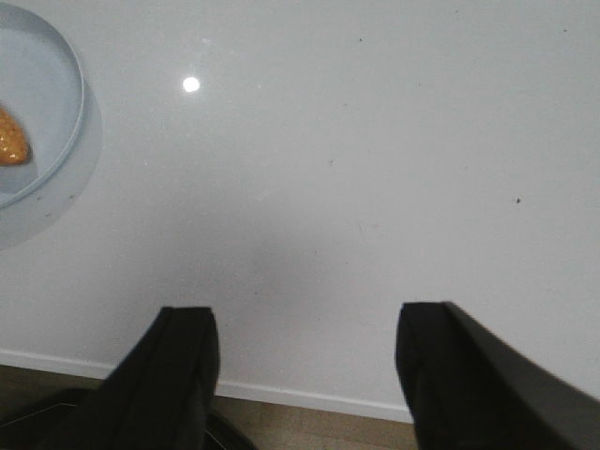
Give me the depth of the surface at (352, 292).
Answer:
340 mm.
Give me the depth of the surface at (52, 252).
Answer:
338 mm.
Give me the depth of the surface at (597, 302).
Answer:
347 mm.
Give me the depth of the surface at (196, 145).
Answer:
367 mm.
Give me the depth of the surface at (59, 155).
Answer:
346 mm.
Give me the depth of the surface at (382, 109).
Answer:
384 mm.
